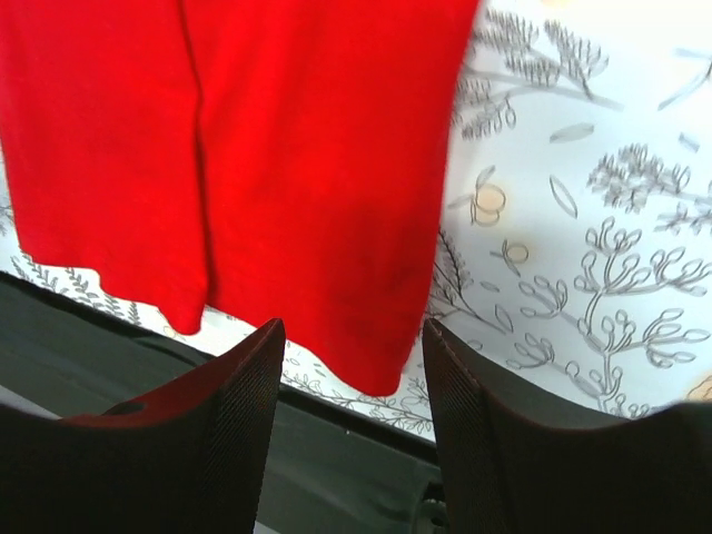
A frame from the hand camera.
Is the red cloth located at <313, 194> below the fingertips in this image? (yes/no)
no

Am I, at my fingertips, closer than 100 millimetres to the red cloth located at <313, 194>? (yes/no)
yes

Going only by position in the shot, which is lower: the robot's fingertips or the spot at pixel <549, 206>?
the robot's fingertips

